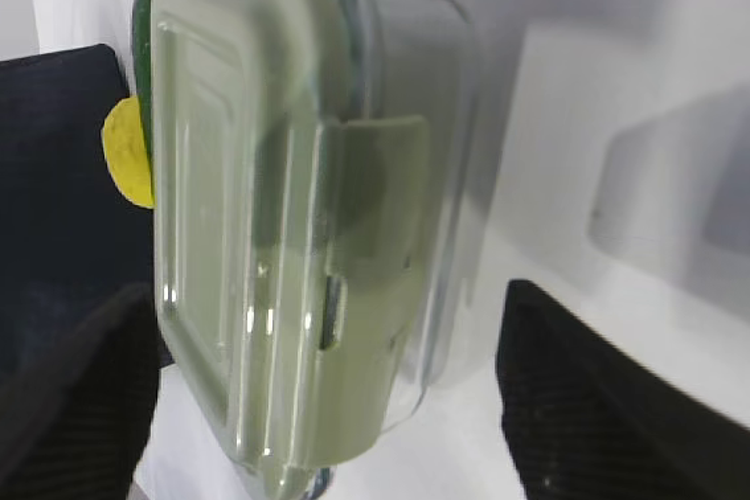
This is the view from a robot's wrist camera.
offset from gripper axis to the lunch box @ 287,214 - left 0.3 in, then up 0.6 in
the lunch box @ 287,214 along-axis distance ahead of gripper - 0.7 in
